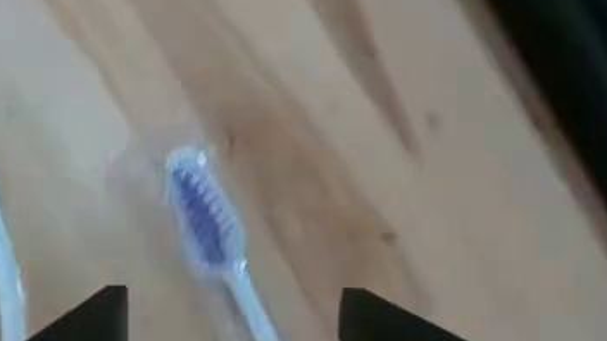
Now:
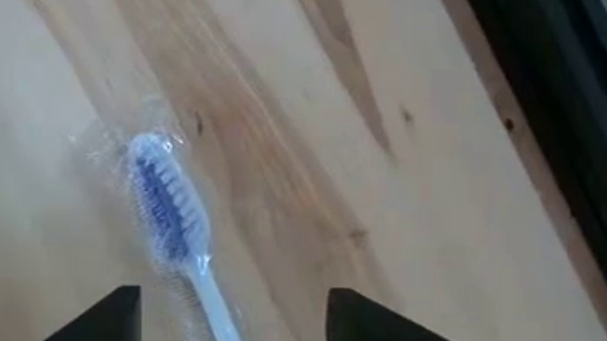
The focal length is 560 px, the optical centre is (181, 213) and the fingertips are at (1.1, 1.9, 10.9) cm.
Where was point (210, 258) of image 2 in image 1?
[246, 263]
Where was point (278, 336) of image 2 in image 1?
[314, 335]
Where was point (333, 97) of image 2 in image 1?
[359, 106]
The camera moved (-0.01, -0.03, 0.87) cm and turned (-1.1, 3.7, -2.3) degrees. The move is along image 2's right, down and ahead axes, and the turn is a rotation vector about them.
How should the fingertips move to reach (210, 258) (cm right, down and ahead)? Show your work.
Match in image 1: (246, 263)
Lens distortion: small
Corrected for the turn = (246, 263) rotated by (1.1, -3.7, 2.3) degrees = (208, 254)
Disparity in y = 254 - 258 = -4 px, too small to triangulate
Estimated depth ≈ 13.9 cm
Right of the camera = (x - centre x) × depth / focal length = (210 - 181) × 13.9 / 560 = 0.7 cm
Down from the camera = (y - centre y) × depth / focal length = (258 - 213) × 13.9 / 560 = 1.1 cm
Offset = (right, down, depth) - fingertips = (0.7, 1.1, 13.9) - (1.1, 1.9, 10.9) = (-0.4, -0.8, 3.0) cm
Would closing now pinch that exact spot? no
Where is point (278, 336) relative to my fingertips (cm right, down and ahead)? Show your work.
Match in image 1: (314, 335)
Lens distortion: small
Corrected for the turn = (314, 335) rotated by (1.1, -3.7, 2.3) degrees = (271, 327)
Disparity in y = 327 - 336 = -9 px, too small to triangulate
Estimated depth ≈ 14.1 cm
Right of the camera = (x - centre x) × depth / focal length = (278 - 181) × 14.1 / 560 = 2.4 cm
Down from the camera = (y - centre y) × depth / focal length = (336 - 213) × 14.1 / 560 = 3.1 cm
Offset = (right, down, depth) - fingertips = (2.4, 3.1, 14.1) - (1.1, 1.9, 10.9) = (1.3, 1.2, 3.2) cm
Would closing now pinch that exact spot? no
